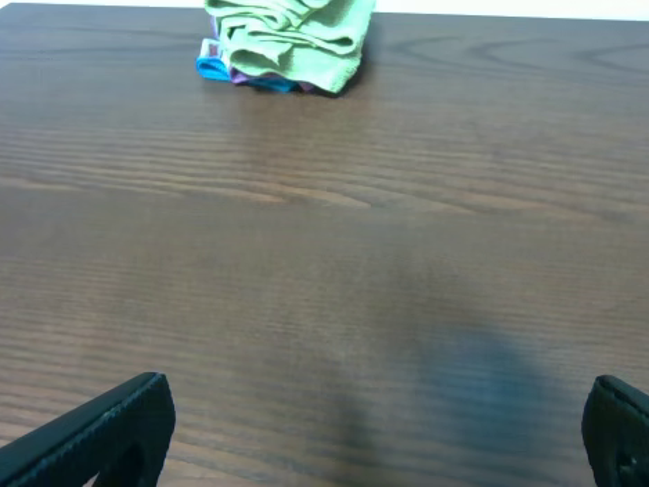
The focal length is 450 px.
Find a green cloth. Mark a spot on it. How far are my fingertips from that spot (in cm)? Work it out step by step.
Where the fingertips would meet: pixel (369, 397), depth ≈ 9.5 cm
Green cloth: pixel (296, 39), depth ≈ 38.1 cm
Forward = object depth - fingertip depth = 38.1 - 9.5 = 28.6 cm
Right of the fingertips ≈ -6.5 cm
Down from the fingertips ≈ -20.3 cm
Total distance = sqrt(forward^2 + right^2 + down^2) = sqrt(28.6^2 + (-6.5)^2 + (-20.3)^2) = 35.7 cm
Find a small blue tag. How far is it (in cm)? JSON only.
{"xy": [212, 61], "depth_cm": 42.8}
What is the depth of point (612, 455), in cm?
8.5
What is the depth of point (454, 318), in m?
0.257
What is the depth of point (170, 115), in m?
0.403
